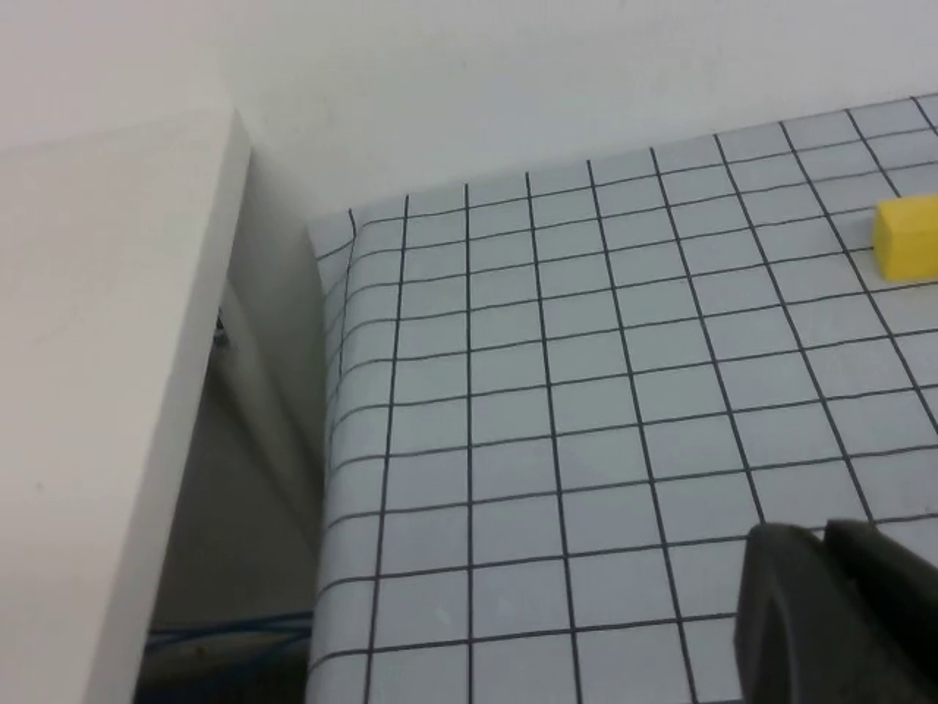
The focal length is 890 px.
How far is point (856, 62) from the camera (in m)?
0.681
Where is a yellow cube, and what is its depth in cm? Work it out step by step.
Location: (909, 239)
Opposite edges: (904, 197), (904, 282)
Size in the image = 282 - 197 = 85 px
Physical size ≈ 5.2 cm
Distance = focal length * physical size / size in the image = 890 * 5.2 / 85 = 54.4 cm
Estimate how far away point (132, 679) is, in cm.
37.0
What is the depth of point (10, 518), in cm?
41.2
